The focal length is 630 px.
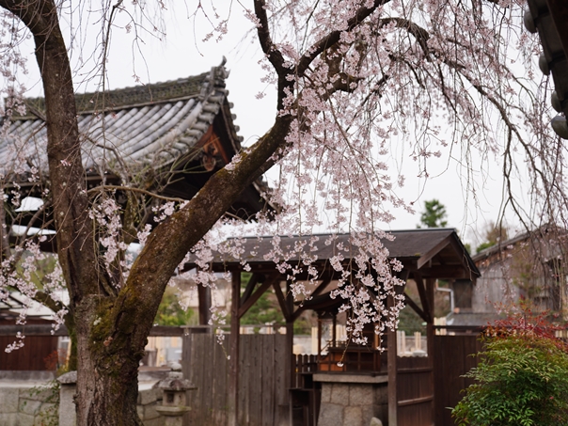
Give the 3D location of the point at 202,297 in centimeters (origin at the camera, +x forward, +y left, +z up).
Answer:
(1104, 142, -148)

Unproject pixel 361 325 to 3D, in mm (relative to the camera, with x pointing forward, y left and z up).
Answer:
(6224, -765, -1112)

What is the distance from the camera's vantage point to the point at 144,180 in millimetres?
8818

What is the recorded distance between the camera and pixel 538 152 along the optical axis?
4.89 meters

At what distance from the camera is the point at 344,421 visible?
337 inches

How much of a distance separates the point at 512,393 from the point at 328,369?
11.0 ft

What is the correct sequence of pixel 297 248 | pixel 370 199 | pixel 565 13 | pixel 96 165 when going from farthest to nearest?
pixel 96 165 > pixel 297 248 > pixel 370 199 > pixel 565 13

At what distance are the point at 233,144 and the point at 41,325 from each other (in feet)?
13.7

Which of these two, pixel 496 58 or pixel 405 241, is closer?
pixel 496 58

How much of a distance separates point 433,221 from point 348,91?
25.3 metres

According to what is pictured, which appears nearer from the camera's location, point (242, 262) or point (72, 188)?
point (72, 188)

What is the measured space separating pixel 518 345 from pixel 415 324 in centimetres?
1620

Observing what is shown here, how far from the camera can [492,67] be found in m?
5.27

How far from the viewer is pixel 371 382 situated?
8.53 meters

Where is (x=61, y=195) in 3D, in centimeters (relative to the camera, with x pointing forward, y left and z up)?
(472, 166, 13)

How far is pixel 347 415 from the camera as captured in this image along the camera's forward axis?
8.58m

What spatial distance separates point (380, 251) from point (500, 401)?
2255 mm

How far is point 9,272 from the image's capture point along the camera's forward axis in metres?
7.21

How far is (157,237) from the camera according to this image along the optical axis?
14.8 ft

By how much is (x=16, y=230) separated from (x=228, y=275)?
369cm

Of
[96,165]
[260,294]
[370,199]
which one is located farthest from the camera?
[260,294]

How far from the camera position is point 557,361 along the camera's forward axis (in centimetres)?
650

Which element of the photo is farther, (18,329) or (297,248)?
(18,329)
